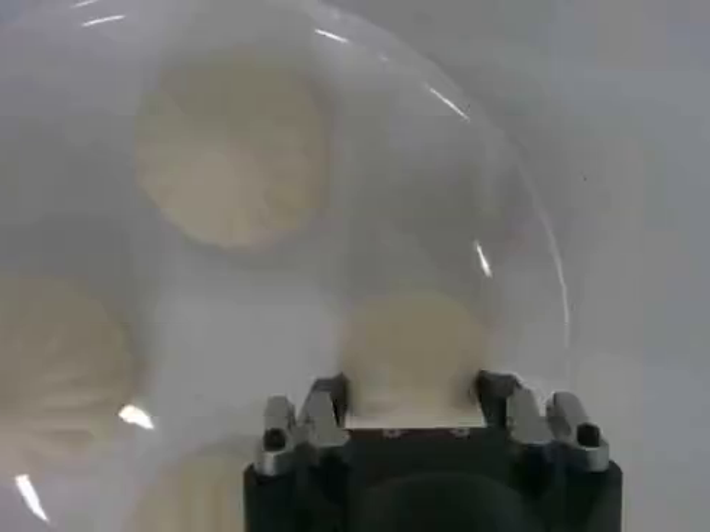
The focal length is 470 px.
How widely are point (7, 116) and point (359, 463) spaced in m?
0.189

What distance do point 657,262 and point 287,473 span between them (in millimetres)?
239

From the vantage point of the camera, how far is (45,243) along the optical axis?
0.203 m

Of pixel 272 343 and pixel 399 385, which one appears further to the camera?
pixel 272 343

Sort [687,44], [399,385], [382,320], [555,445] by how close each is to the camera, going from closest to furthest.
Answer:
[555,445], [399,385], [382,320], [687,44]

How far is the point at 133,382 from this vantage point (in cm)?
21.0

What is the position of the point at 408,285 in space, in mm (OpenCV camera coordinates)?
(26, 9, 226)

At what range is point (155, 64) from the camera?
200 millimetres

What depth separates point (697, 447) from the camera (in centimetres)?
26.2

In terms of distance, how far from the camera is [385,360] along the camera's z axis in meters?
0.200

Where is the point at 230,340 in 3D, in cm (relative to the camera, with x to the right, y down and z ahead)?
(-5.5, 3.4, 21.7)

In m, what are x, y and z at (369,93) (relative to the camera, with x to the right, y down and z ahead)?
(0.007, -0.077, 0.210)

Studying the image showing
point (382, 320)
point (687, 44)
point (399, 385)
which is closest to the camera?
point (399, 385)

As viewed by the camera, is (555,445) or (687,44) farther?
(687,44)

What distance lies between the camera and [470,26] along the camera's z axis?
23.5 cm

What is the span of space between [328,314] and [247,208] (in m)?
0.060

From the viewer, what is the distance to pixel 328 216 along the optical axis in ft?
0.724

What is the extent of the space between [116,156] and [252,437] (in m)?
0.135

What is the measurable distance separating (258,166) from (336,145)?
36 millimetres

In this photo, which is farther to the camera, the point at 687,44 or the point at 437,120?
the point at 687,44

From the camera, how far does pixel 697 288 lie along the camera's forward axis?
0.851 ft

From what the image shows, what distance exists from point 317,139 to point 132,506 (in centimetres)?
18.1

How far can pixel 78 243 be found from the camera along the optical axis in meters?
0.205
